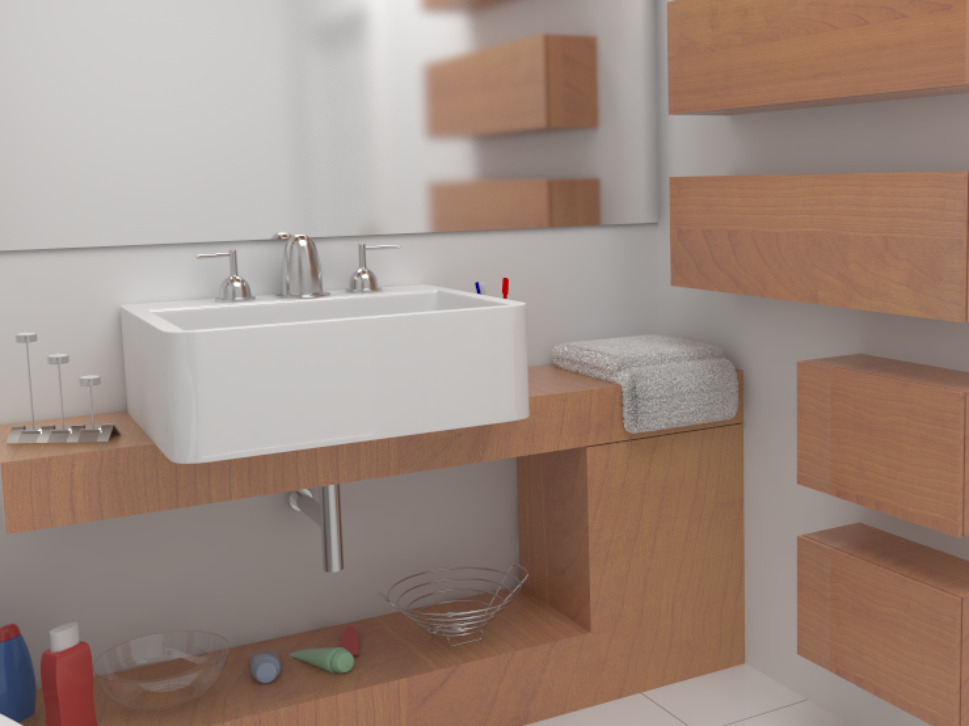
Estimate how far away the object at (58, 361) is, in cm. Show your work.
Edge pixels: (32, 332), (32, 444)
Real size: about 20.1 cm
Size in pixels = 444 - 332 = 112 px
Focal length: about 1160 px
Depth = focal length * real size / size in pixels = 1160 * 20.1 / 112 = 208.2 cm
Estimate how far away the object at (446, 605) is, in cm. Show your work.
Edge pixels: (384, 596), (519, 589)
Real size: about 29.7 cm
Size in pixels = sqrt((519 - 384)^2 + (596 - 589)^2) = 135 px
Depth = focal length * real size / size in pixels = 1160 * 29.7 / 135 = 255.2 cm
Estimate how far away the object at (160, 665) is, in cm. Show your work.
Edge pixels: (93, 669), (228, 651)
Real size: about 26.3 cm
Size in pixels = sqrt((228 - 93)^2 + (669 - 651)^2) = 136 px
Depth = focal length * real size / size in pixels = 1160 * 26.3 / 136 = 224.3 cm
